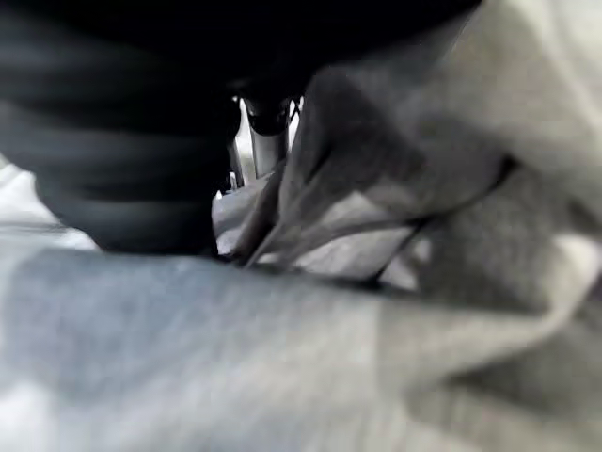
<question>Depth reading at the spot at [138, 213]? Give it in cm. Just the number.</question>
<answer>7</answer>
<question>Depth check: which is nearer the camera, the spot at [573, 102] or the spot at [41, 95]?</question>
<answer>spot at [41, 95]</answer>
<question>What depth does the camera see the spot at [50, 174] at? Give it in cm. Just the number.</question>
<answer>7</answer>
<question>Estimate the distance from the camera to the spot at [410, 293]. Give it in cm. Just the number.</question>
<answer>6</answer>
